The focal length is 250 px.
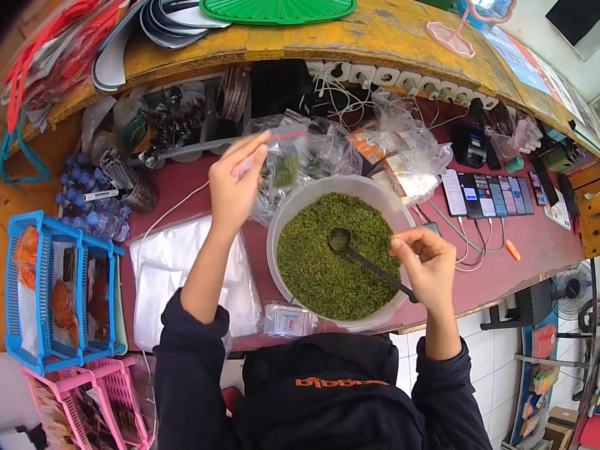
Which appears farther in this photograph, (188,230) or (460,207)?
(460,207)

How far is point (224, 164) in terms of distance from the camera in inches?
10.55

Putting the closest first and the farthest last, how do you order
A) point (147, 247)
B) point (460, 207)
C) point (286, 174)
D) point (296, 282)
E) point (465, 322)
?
point (286, 174)
point (296, 282)
point (147, 247)
point (460, 207)
point (465, 322)

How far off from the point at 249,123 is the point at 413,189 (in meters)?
0.44

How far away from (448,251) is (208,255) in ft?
0.91

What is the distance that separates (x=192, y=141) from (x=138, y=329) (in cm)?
52.2

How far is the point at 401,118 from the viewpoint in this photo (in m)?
0.58

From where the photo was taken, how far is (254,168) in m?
0.27

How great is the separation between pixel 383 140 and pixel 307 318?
503mm

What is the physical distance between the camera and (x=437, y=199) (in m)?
0.67

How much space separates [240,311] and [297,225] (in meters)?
0.24

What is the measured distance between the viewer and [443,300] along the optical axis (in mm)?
243

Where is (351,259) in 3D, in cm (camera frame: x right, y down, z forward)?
(9.5, 6.3, 44.6)

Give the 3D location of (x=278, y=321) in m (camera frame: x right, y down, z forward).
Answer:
(-0.054, 0.228, 0.553)

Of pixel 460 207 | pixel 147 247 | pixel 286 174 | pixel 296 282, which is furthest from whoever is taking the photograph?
pixel 460 207

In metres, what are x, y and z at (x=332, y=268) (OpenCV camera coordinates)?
(0.054, 0.074, 0.412)

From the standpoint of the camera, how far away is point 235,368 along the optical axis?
538 millimetres

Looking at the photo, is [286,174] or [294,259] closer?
[286,174]

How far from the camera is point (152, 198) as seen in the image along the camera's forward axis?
60.4 centimetres

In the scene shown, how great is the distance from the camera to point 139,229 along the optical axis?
1.970ft

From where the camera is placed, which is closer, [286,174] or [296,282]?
[286,174]

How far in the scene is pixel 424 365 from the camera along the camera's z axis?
1.000ft

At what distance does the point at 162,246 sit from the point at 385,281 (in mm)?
534
